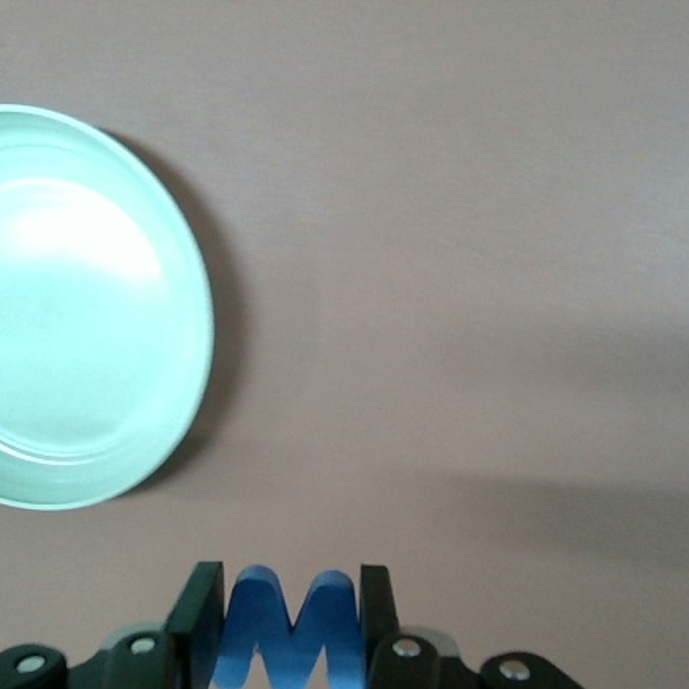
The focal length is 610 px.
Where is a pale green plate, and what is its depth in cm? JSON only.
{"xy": [27, 295], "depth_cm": 32.0}
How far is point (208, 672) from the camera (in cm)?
14.1
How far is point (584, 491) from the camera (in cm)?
29.9
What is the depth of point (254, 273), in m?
0.30
